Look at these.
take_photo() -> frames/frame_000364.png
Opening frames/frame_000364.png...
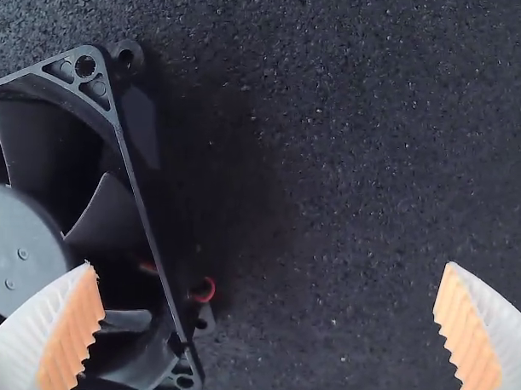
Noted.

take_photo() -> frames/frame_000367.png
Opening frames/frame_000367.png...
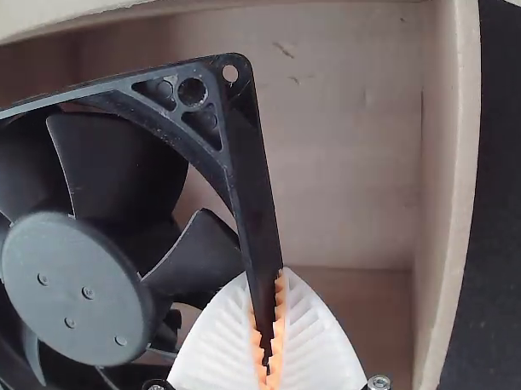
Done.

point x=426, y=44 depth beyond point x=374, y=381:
5.9 centimeters.
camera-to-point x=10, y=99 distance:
16.7 centimeters.
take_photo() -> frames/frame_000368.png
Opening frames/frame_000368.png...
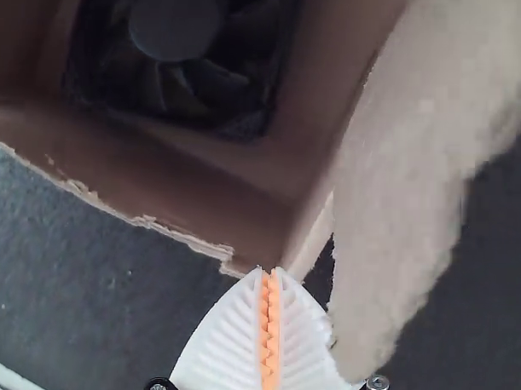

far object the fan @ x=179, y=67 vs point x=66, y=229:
Point x=66, y=229.
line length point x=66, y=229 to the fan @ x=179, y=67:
11.5 centimeters.
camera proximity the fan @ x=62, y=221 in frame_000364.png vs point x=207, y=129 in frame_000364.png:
The fan @ x=62, y=221 in frame_000364.png.
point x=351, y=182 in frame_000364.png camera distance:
13.1 centimeters.
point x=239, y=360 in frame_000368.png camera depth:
11.1 centimeters.
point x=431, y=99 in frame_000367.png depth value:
14.7 centimeters.
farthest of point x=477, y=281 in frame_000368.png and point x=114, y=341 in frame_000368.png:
Point x=114, y=341 in frame_000368.png.
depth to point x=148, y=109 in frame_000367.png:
10.8 centimeters.
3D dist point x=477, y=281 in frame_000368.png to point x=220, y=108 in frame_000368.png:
15.4 centimeters.
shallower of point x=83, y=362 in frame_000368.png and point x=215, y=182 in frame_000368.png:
Point x=215, y=182 in frame_000368.png.
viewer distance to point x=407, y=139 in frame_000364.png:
12.6 centimeters.
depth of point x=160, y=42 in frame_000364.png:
11.9 centimeters.
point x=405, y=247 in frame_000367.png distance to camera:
20.8 centimeters.
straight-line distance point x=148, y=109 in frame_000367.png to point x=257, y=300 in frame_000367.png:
5.7 centimeters.
